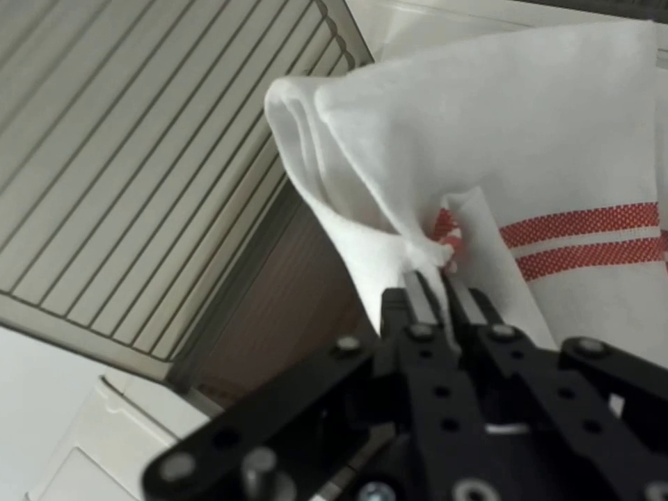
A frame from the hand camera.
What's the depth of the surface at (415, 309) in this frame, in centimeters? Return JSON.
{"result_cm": 14.5}

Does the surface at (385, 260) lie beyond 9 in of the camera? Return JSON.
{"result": false}

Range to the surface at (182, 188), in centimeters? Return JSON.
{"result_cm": 21.8}

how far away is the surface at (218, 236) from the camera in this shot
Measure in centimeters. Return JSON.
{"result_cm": 24.0}

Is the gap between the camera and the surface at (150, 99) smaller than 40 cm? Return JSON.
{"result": true}

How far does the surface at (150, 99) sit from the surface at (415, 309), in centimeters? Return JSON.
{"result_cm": 13.2}

